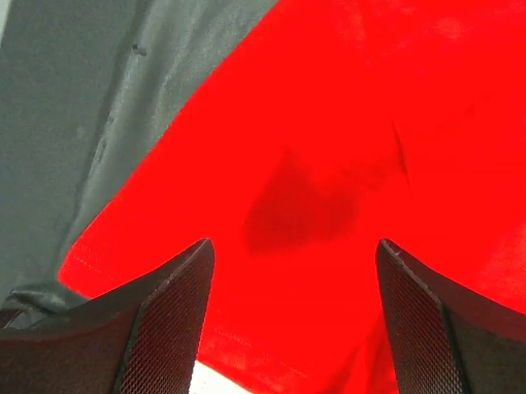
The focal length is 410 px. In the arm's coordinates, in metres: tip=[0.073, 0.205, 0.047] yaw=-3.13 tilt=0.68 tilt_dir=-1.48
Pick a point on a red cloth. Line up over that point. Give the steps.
Red cloth: pixel (426, 98)
Where the gripper would land: (299, 225)
Offset right in the picture ≈ 0.051 m
Offset up in the picture ≈ 0.054 m
Picture right, in the arm's axes = (cos(yaw), sin(yaw)) = (cos(-3.13), sin(-3.13)) = (-1.000, -0.012)
Picture up, in the arm's axes = (-sin(yaw), cos(yaw)) = (0.012, -1.000)
Move = offset right × picture right + offset up × picture up = 0.051 × (-1.000, -0.012) + 0.054 × (0.012, -1.000) = (-0.050, -0.055) m
New position = tip + move = (0.073, 0.205) + (-0.050, -0.055) = (0.023, 0.150) m
Distance to move = √((-0.050)² + (-0.055)²) = 0.074 m
Lined up already (within 0.02 m)? 0.074 ≥ 0.02, so no
